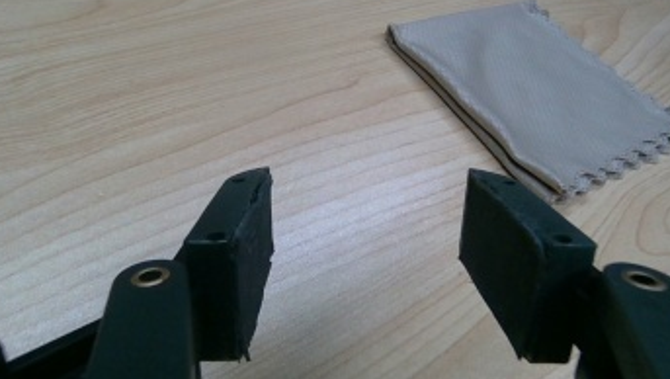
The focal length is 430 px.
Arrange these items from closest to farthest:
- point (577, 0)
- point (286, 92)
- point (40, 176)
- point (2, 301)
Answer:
point (2, 301) → point (40, 176) → point (286, 92) → point (577, 0)

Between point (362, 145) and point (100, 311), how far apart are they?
0.369 feet

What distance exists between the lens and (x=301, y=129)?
0.587ft

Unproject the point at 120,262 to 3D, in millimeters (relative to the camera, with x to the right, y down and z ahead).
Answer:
(-67, 23, 130)

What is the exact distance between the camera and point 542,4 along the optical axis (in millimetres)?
293

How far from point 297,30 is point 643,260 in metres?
0.189

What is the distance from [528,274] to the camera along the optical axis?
0.242 ft

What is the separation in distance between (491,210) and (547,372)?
8.2 cm

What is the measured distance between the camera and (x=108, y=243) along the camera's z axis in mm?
134

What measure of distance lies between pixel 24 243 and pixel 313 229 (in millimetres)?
91

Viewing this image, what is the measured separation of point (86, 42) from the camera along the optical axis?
0.609 feet

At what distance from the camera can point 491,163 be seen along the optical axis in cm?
19.0

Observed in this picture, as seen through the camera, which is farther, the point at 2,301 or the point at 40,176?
the point at 40,176

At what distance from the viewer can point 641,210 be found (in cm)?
18.9

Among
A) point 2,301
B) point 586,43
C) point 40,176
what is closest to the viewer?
point 2,301

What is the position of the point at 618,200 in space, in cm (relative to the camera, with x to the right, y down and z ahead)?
(12.6, 0.5, 19.0)

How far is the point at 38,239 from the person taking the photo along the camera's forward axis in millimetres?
130

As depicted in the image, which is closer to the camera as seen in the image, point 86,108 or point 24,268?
point 24,268

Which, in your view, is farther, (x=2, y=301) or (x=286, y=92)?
(x=286, y=92)

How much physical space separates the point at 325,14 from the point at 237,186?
0.174 meters

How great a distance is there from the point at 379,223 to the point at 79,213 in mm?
103

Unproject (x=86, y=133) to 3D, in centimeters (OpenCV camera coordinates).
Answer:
(-9.3, -2.1, 15.7)

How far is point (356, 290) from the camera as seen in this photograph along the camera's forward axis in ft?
0.462
